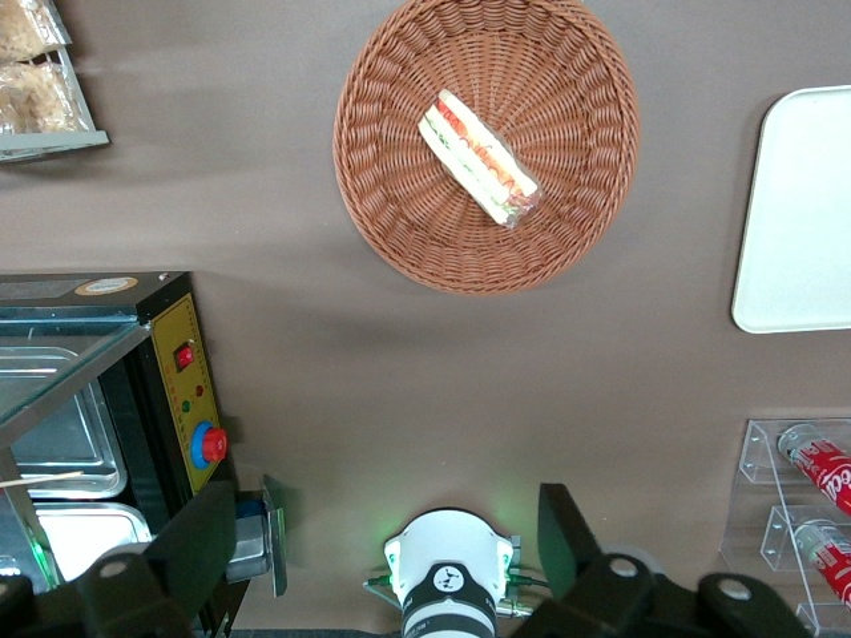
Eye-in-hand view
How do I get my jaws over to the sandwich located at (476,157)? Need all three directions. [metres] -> 0.057 m right, 0.152 m up and 0.331 m forward
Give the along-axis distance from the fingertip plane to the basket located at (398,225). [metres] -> 0.418 m
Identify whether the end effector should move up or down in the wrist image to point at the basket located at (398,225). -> up
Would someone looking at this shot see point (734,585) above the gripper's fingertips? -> no
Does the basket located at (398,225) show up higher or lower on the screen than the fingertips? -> higher
